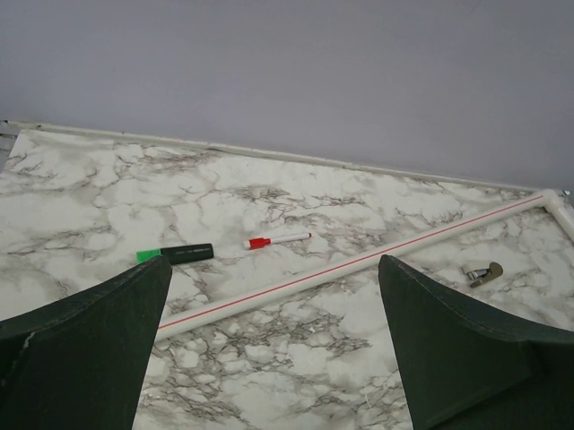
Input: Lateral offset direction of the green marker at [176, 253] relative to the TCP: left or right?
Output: Left
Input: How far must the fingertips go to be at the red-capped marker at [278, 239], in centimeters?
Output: 40.9 cm
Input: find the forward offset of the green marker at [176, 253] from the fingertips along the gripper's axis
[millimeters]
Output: 200 mm
